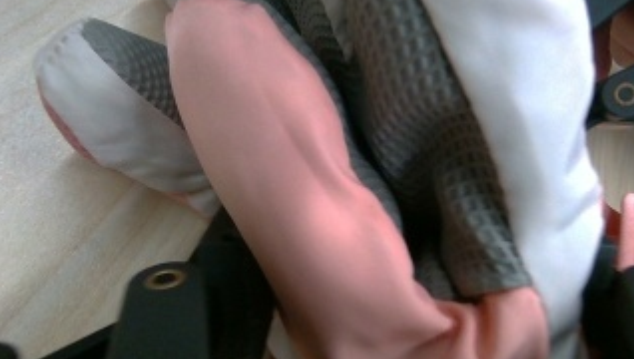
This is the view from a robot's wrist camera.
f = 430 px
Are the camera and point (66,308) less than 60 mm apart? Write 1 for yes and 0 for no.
0
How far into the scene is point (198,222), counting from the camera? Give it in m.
Estimated at 0.106 m.
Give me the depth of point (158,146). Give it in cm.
Maybe 8.2 cm.
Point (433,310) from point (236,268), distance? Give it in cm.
Close to 3.1 cm.
